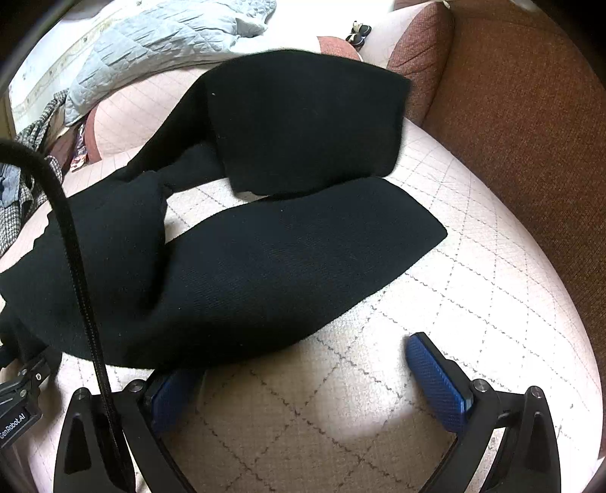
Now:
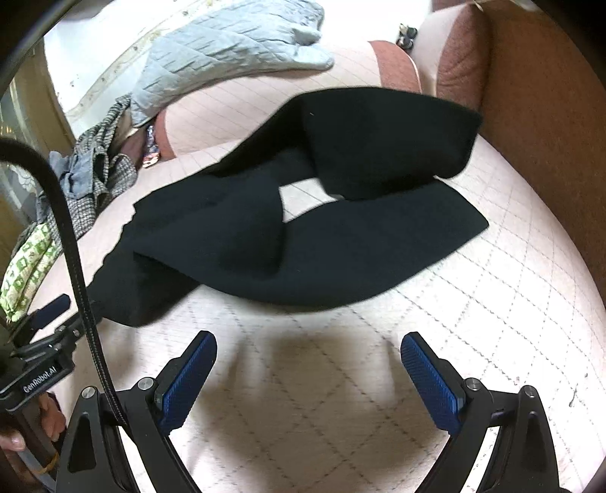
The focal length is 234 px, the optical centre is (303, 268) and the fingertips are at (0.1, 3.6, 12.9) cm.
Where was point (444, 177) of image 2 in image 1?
[388, 172]
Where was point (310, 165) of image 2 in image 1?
[218, 163]
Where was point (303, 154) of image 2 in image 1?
[212, 149]
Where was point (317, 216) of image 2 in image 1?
[214, 226]
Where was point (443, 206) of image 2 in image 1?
[388, 208]
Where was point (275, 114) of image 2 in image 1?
[180, 101]
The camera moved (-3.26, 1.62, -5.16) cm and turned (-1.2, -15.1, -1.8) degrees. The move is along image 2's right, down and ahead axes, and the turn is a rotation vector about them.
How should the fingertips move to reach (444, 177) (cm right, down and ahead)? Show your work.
Match in image 1: (388, 172)
Lens distortion: too large to triangulate
Estimated depth ≈ 20.5 cm
Right of the camera ≈ 15.1 cm
Down from the camera ≈ -9.9 cm
Offset = (right, down, depth) - fingertips = (15.1, -9.9, 20.5) - (0.1, 3.6, 12.9) = (15.0, -13.5, 7.6) cm
Would the fingertips close on that exact spot? no
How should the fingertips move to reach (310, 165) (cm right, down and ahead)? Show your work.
Match in image 1: (218, 163)
Lens distortion: too large to triangulate
Estimated depth ≈ 26.9 cm
Right of the camera ≈ 0.8 cm
Down from the camera ≈ -12.7 cm
Offset = (right, down, depth) - fingertips = (0.8, -12.7, 26.9) - (0.1, 3.6, 12.9) = (0.7, -16.3, 14.0) cm
Would the fingertips close on that exact spot? no
